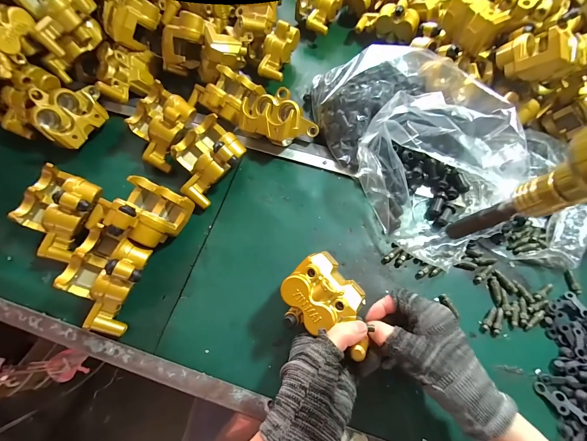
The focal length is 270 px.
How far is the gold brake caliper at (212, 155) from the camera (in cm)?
34.5
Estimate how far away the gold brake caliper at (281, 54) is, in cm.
41.4
